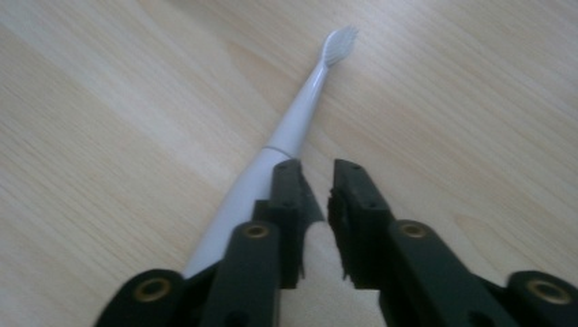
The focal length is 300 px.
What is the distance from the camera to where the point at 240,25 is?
16.4 cm

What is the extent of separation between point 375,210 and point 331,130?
0.087 meters

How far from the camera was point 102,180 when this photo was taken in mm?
123

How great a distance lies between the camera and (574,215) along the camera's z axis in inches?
6.87

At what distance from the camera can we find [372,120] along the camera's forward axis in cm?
16.4

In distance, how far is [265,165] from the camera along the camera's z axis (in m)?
0.127

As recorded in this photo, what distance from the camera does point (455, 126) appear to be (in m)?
0.176

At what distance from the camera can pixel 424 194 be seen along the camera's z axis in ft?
0.513

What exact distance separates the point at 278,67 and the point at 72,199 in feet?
0.372

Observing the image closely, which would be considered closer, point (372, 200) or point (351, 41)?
point (372, 200)

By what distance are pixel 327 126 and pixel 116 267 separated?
0.114 meters

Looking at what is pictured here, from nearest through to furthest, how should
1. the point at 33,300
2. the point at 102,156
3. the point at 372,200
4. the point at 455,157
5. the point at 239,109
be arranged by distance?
1. the point at 372,200
2. the point at 33,300
3. the point at 102,156
4. the point at 239,109
5. the point at 455,157

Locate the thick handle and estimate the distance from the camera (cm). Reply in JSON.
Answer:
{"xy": [239, 205], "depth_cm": 10.7}

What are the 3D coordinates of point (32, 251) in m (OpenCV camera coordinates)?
(-0.095, 0.033, 0.110)

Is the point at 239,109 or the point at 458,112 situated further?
the point at 458,112

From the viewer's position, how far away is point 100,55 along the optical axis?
0.458 ft

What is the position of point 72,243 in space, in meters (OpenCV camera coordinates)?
(-0.083, 0.031, 0.113)

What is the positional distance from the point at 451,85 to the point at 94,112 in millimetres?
199
